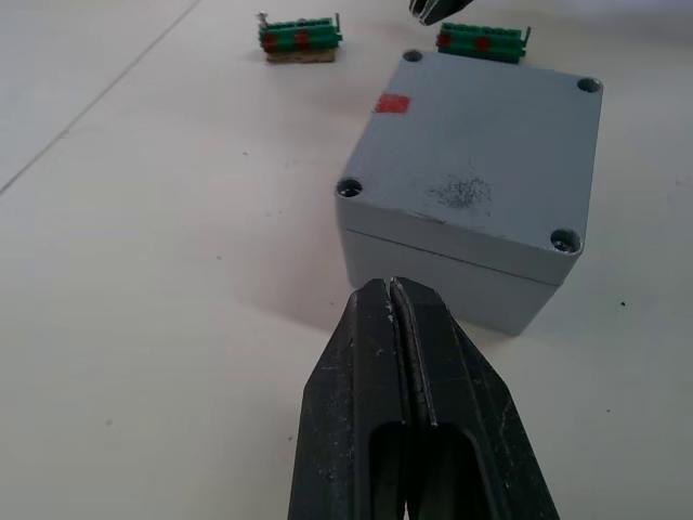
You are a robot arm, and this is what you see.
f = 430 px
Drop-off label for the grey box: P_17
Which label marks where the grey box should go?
P_17
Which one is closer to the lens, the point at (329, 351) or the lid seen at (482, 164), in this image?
The point at (329, 351).
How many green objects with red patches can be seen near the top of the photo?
There are two green objects with red patches.
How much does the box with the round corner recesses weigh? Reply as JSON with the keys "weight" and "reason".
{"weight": null, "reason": "The photo can't show how much the box weighs."}
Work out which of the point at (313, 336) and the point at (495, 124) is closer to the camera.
The point at (495, 124).
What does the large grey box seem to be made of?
Hard plastic or painted metal
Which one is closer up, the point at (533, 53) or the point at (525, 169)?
The point at (525, 169).
